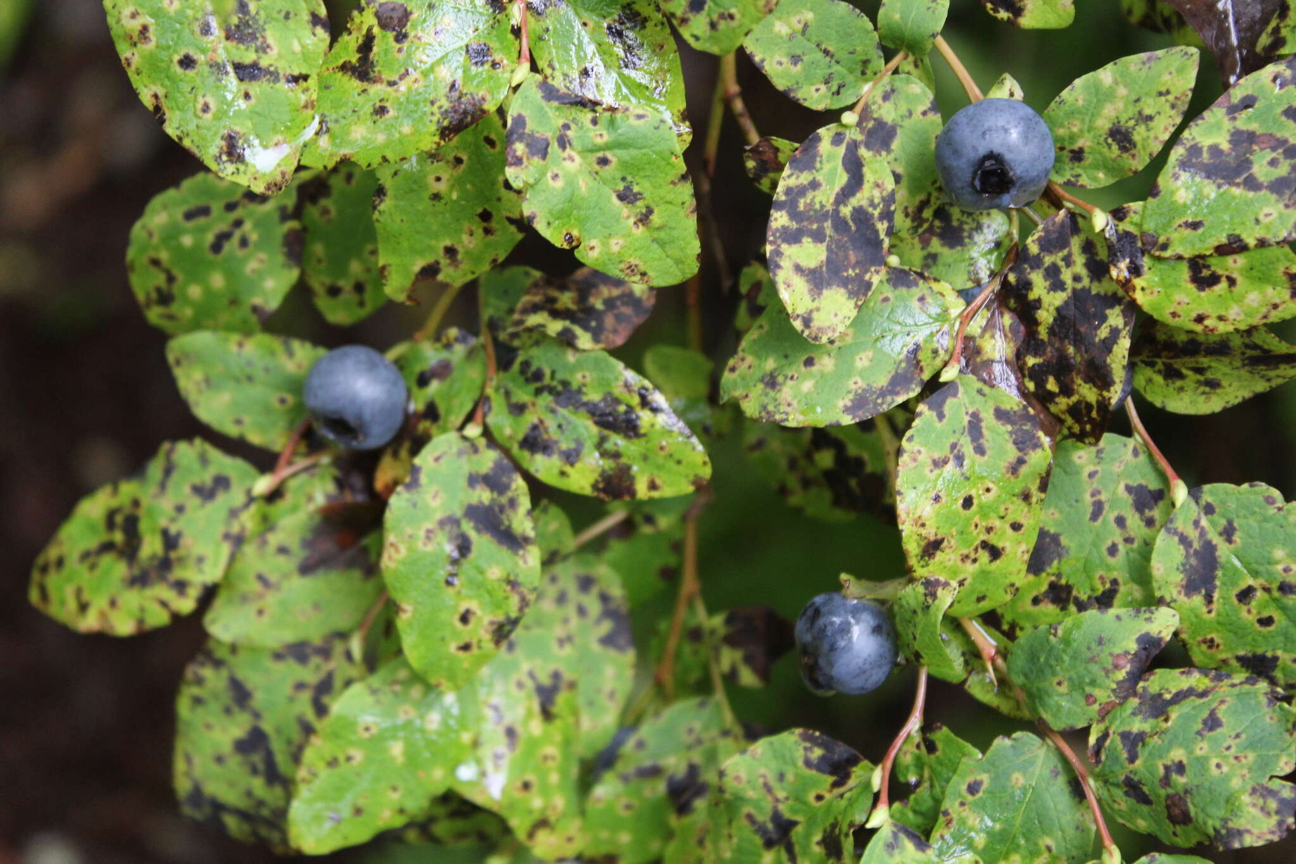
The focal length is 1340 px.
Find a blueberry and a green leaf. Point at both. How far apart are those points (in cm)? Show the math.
Blueberry: at (994, 154), depth: about 10.8 cm
Green leaf: at (457, 557), depth: about 12.3 cm
Gap in the image plane: about 5.6 cm
Depth gap = 12.3 - 10.8 = 1.5 cm
Total distance = sqrt(gap in the image plane^2 + depth gap^2) = sqrt(5.6^2 + 1.5^2) = 5.8 cm
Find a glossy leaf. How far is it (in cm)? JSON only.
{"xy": [848, 357], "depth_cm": 11.4}
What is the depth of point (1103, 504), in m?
0.12
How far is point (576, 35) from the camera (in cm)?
11.3
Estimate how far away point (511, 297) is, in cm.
13.4
